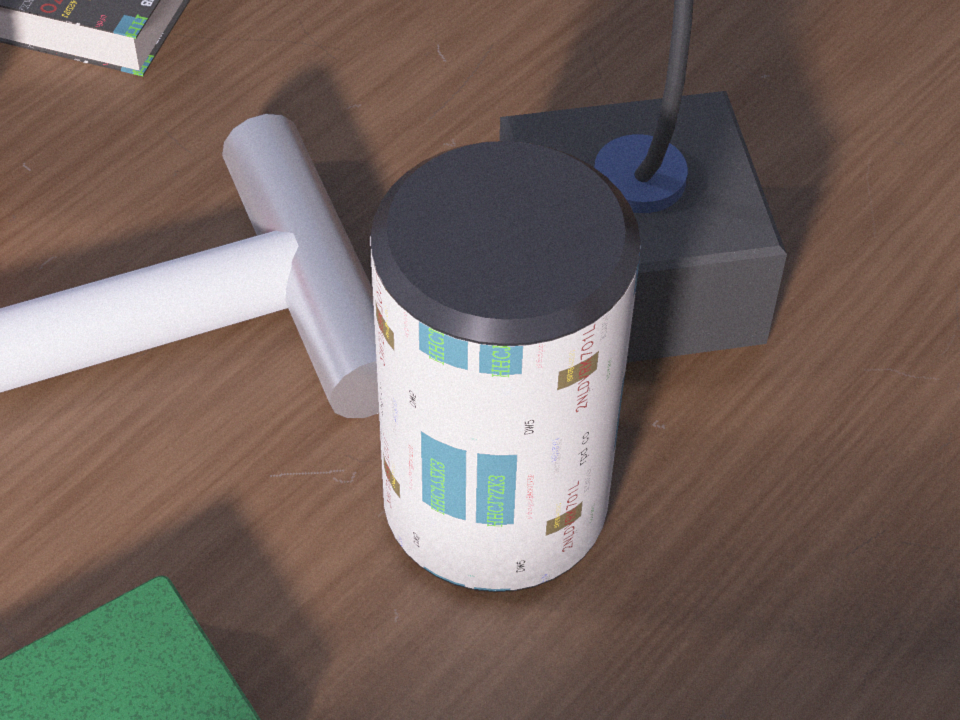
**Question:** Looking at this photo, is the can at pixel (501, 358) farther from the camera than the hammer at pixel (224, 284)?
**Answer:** No.

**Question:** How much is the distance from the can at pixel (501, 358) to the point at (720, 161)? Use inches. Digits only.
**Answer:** 6.3

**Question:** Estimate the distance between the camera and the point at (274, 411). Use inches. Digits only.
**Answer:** 21.7

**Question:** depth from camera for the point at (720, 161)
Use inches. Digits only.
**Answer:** 21.8

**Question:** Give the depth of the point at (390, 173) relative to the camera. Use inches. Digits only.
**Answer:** 24.2

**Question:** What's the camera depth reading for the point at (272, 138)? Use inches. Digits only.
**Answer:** 23.1

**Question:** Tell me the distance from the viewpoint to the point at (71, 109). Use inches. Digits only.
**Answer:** 24.8

